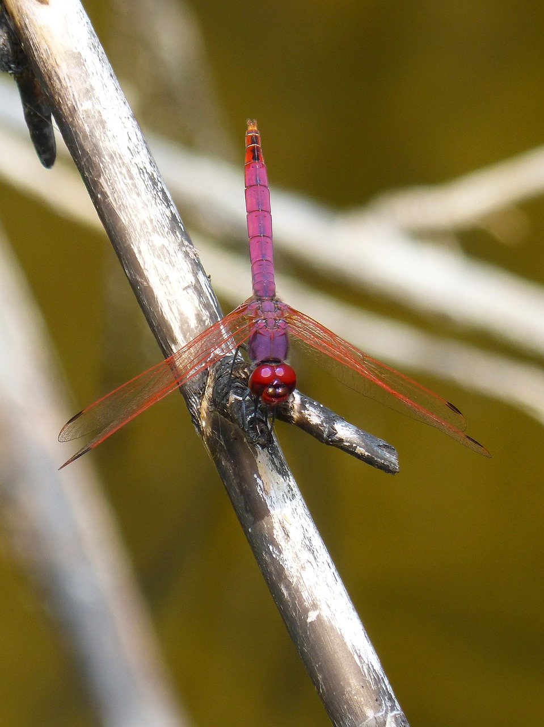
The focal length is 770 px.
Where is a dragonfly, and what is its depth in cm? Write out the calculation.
Location: (265, 347)
Edges: (76, 414), (460, 412)
Apparent size = sqrt((460 - 76)^2 + (414 - 412)^2) = 384 px
True size ≈ 4.6 cm
Depth = focal length * true size / apparent size = 770 * 4.6 / 384 = 9.2 cm
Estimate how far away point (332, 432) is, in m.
0.07
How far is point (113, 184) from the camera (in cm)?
7.6
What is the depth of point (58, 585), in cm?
11.4
